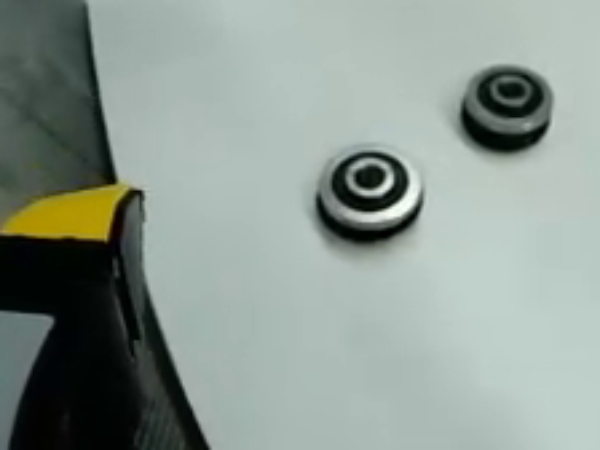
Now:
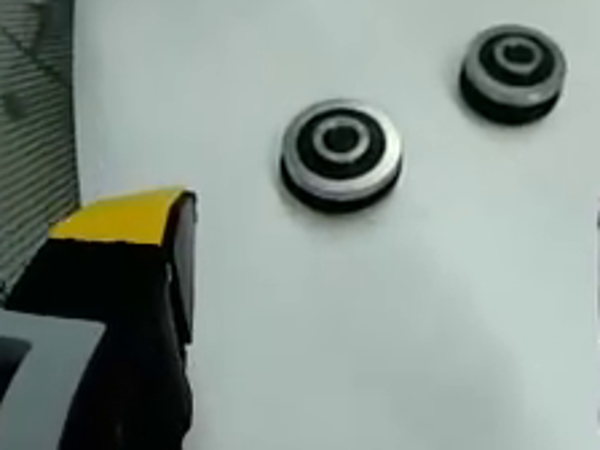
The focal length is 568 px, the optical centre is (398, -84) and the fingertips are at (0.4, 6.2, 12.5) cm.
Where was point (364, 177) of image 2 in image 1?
[392, 209]
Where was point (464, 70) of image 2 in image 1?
[465, 108]
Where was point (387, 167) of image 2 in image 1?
[411, 199]
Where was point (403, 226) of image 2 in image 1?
[427, 250]
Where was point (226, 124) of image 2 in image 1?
[258, 173]
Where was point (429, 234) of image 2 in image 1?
[450, 257]
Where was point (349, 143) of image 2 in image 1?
[377, 180]
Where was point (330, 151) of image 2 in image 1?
[361, 188]
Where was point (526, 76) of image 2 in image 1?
[519, 108]
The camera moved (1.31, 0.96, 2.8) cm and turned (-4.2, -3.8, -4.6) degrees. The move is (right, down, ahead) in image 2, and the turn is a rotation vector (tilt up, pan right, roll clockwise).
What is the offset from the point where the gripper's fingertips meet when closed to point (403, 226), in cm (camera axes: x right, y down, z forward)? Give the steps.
Match in image 1: (427, 250)
Lens distortion: large, but it mostly cancels out here
Without the rotation = (427, 250) rotated by (4.2, 3.8, 4.6) degrees = (439, 200)
Parallax in x = 439 − 403 = 36 px
Pixels from centre = 439 − 398 = 41 px
Depth = (focal length × move right − pixels from centre × move ahead) ÷ parallax = (568 × 1.31 − 41 × 2.8) ÷ 36 = (744.08 − 114.8) ÷ 36 = 629.28 ÷ 36 = 17.5 cm
Right of the camera ≈ 0.2 cm
Down from the camera ≈ 10.7 cm
Offset = (right, down, depth) − fingertips = (0.2, 10.7, 17.5) − (0.4, 6.2, 12.5) = (-0.2, 4.5, 5.0) cm
Between the fingers? no
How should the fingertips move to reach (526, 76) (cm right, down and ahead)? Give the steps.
Match in image 1: (519, 108)
Lens distortion: large, but it mostly cancels out here
Without the rotation = (519, 108) rotated by (4.2, 3.8, 4.6) degrees = (542, 76)
Parallax in x = 542 − 526 = 16 px
Pixels from centre = 542 − 398 = 144 px
Depth = (focal length × move right − pixels from centre × move ahead) ÷ parallax = (568 × 1.31 − 144 × 2.8) ÷ 16 = (744.08 − 403.2) ÷ 16 = 340.88 ÷ 16 = 21.3 cm
Right of the camera ≈ 5.0 cm
Down from the camera ≈ 6.3 cm
Offset = (right, down, depth) − fingertips = (5.0, 6.3, 21.3) − (0.4, 6.2, 12.5) = (4.6, 0.1, 8.8) cm
Between the fingers? no
